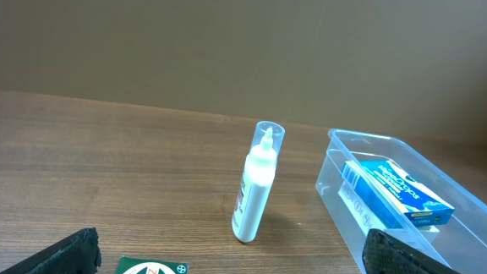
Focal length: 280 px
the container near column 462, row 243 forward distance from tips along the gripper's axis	0.160 m.
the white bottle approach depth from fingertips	0.170 m.
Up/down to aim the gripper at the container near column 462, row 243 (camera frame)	Down.
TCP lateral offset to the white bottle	Right 0.029 m.
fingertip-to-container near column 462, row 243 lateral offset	Right 0.264 m.
